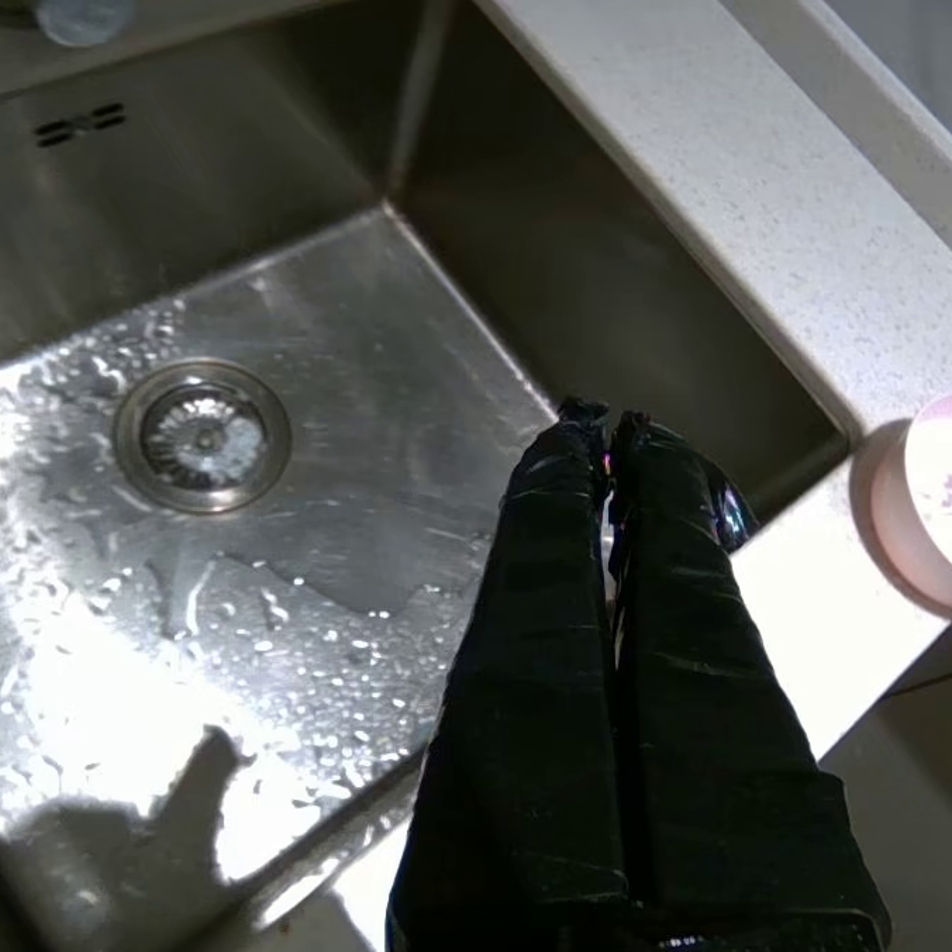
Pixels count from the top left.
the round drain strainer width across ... 11 centimetres.
